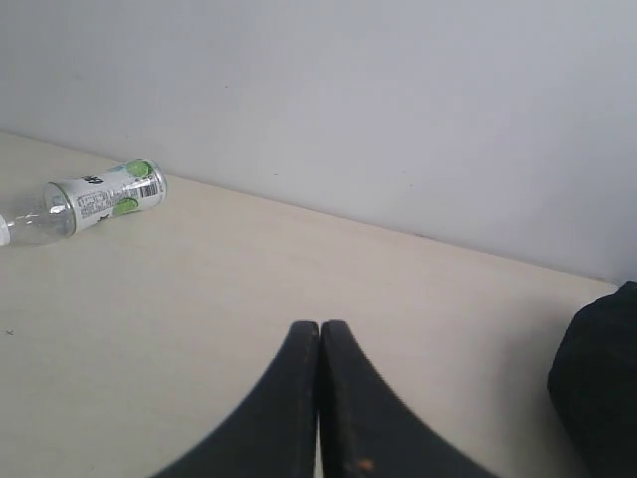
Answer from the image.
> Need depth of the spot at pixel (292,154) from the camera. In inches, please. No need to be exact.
31 inches
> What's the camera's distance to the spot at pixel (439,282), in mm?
711 millimeters
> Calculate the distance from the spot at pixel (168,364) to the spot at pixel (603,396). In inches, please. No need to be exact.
16 inches
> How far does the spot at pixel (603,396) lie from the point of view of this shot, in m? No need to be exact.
0.45 meters
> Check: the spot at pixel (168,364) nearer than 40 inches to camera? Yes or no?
yes
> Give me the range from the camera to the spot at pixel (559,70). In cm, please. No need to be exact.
65 centimeters
